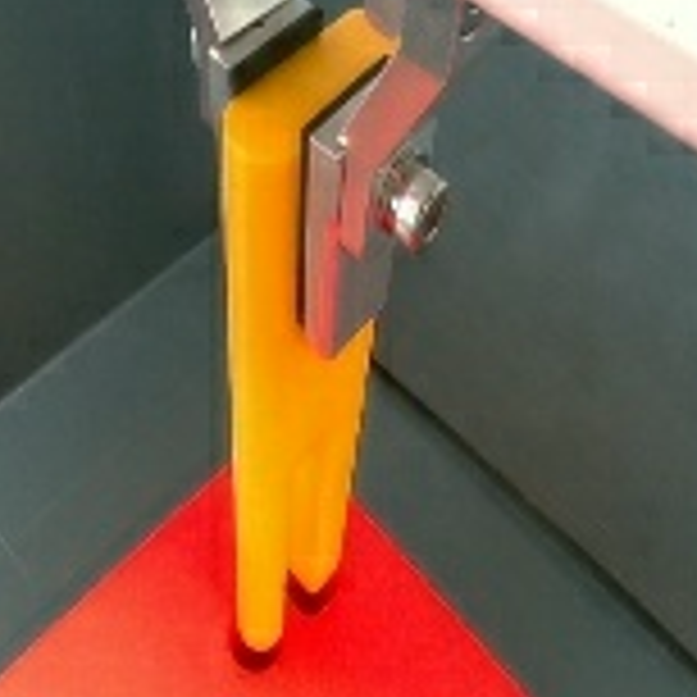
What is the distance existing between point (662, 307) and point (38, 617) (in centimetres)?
27.4

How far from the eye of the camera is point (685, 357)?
30.6cm

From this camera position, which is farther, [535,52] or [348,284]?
[535,52]

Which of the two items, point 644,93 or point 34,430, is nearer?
point 644,93

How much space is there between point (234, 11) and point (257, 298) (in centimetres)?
4.0

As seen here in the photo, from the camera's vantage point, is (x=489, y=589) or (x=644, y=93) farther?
(x=489, y=589)

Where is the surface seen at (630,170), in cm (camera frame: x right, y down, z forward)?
(11.8, -5.6, 31.9)

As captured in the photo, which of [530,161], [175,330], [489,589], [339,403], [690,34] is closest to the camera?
[690,34]

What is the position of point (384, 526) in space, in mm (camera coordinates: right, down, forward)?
(16, 60, 319)

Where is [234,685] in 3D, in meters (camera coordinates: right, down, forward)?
(-0.036, 0.081, 0.219)

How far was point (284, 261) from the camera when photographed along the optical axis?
135mm

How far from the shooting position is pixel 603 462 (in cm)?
31.7

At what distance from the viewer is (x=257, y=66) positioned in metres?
0.124

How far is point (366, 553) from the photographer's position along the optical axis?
0.252m

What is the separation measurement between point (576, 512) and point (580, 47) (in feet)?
0.882

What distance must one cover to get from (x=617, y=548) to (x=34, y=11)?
0.299 meters

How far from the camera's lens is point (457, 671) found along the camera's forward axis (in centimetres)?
23.3

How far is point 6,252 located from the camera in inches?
12.10

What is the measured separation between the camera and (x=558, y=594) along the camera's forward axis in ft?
1.025

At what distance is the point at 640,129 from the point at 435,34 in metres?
0.248

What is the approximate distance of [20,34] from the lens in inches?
11.31

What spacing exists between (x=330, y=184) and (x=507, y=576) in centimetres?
22.8

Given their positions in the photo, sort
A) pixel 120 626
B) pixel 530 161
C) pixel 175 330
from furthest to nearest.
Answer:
1. pixel 175 330
2. pixel 530 161
3. pixel 120 626
